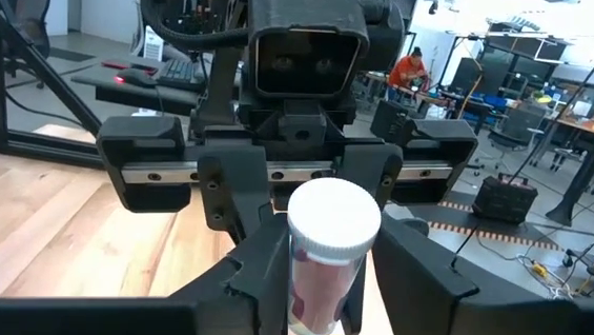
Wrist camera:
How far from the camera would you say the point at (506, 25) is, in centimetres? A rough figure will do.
It's about 491cm away.
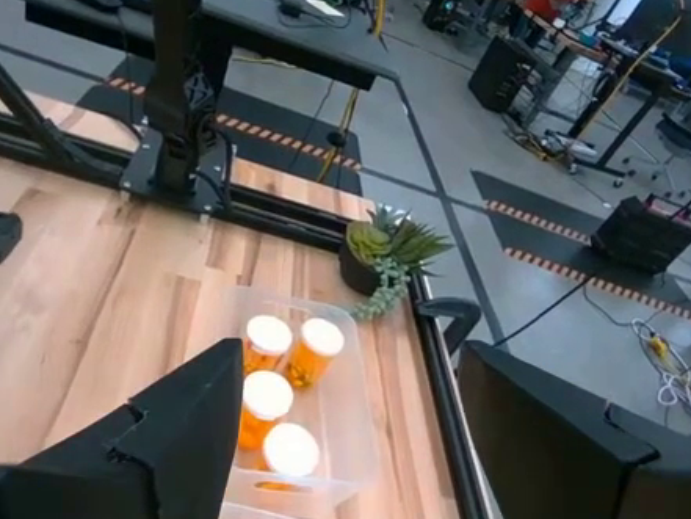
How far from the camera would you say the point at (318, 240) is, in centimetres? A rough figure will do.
It's about 73cm away.
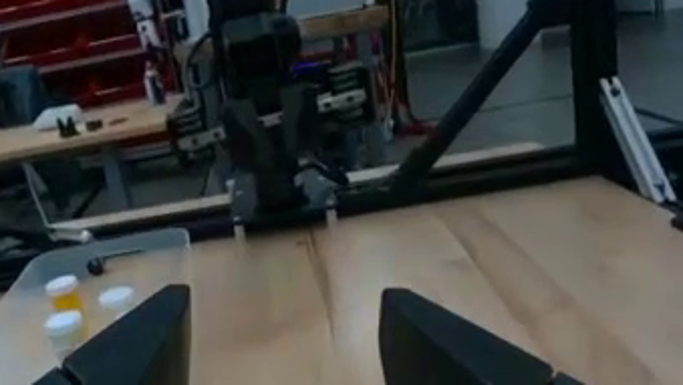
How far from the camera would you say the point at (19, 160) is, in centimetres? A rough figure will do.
It's about 210cm away.
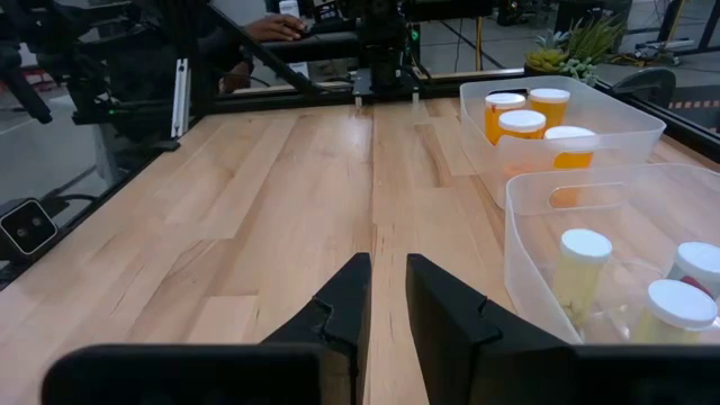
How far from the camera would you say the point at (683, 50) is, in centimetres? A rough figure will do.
It's about 352cm away.
